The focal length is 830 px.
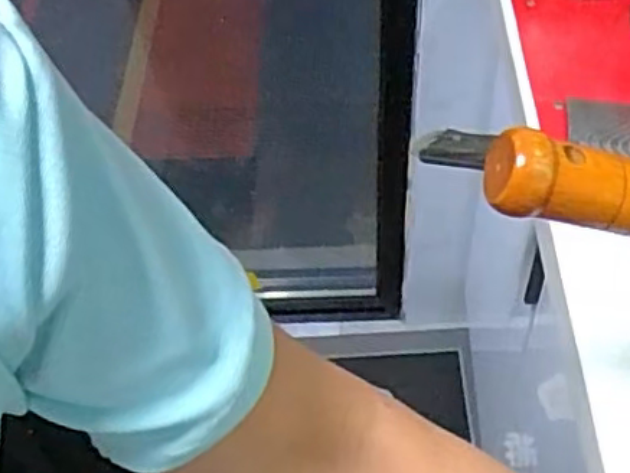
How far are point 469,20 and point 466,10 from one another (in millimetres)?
15

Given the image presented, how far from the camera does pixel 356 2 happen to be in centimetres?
201.3

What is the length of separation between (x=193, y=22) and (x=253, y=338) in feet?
6.85

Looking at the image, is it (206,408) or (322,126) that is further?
(322,126)

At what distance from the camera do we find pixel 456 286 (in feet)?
4.37

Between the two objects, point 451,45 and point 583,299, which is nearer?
point 583,299

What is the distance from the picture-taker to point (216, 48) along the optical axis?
7.288 ft

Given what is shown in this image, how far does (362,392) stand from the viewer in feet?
1.14

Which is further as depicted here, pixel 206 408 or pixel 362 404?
pixel 362 404

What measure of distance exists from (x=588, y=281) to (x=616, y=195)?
8.52 inches

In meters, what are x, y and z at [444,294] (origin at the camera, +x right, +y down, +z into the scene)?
(0.213, 0.095, 1.352)

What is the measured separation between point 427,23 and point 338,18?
3.421 feet

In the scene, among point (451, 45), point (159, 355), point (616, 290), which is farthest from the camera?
point (451, 45)

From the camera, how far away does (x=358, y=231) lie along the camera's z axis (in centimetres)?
157.3

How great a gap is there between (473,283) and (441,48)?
43.1cm

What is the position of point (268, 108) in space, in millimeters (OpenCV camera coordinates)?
(-113, -320, 2073)

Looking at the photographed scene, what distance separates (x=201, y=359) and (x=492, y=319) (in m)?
1.15

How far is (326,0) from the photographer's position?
80.03 inches

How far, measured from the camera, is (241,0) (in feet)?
7.04

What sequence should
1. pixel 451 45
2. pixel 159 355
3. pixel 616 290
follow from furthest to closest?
pixel 451 45
pixel 616 290
pixel 159 355

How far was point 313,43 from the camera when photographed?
2.05m

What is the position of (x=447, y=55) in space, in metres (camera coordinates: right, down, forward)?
(0.172, -0.235, 1.045)

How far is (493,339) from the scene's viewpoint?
4.578 feet
